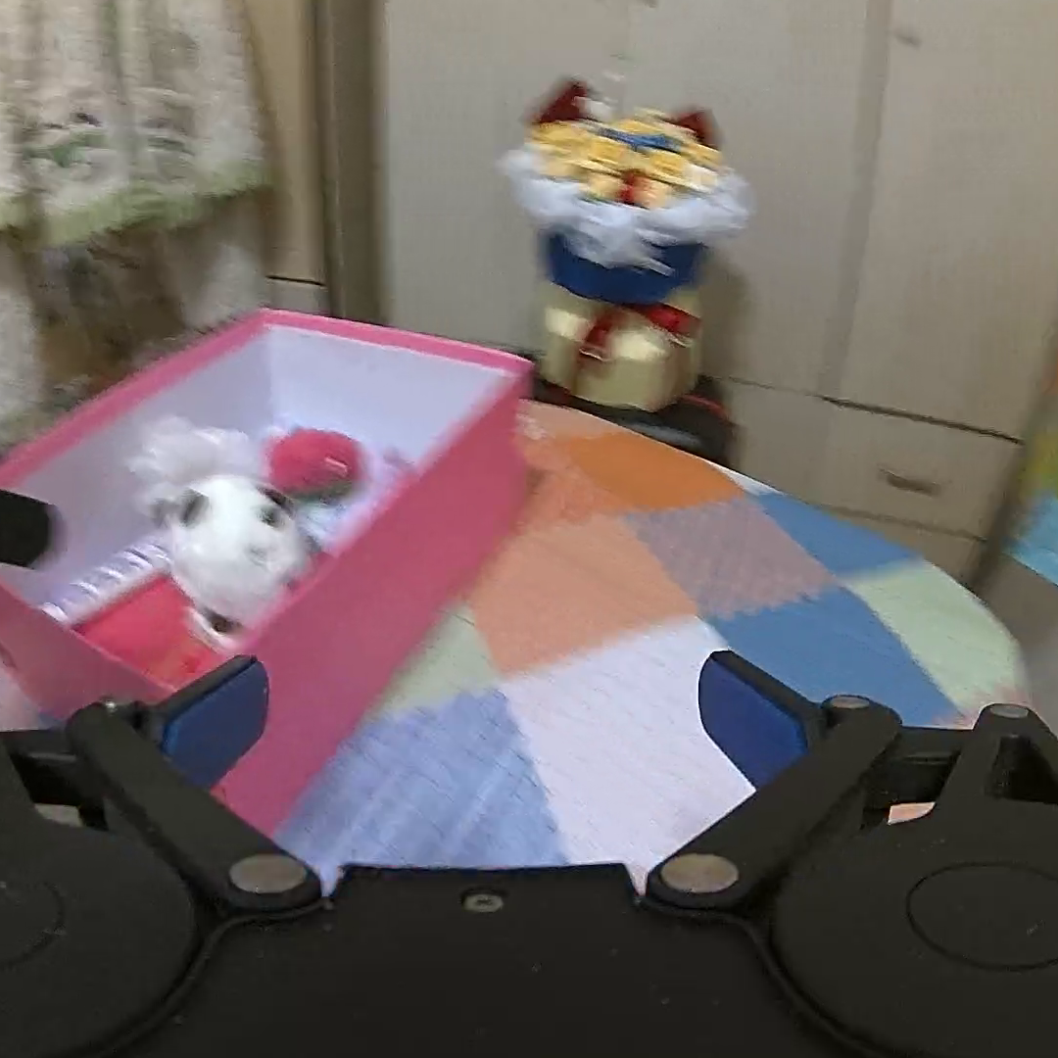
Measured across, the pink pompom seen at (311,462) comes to 5.3 cm.
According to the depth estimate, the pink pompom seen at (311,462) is 39.6 cm from the camera.
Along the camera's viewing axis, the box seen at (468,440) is 37.3 cm out.
